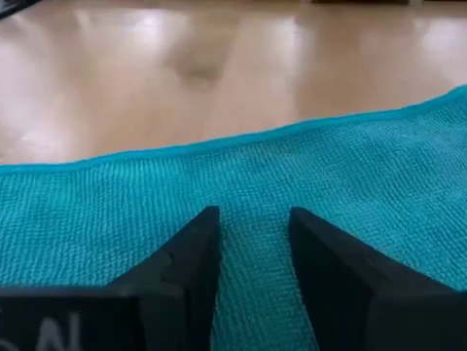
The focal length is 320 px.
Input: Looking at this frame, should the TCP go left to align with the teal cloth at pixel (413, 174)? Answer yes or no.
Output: No
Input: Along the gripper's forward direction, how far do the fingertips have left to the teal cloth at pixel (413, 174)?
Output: Roughly 2 cm.
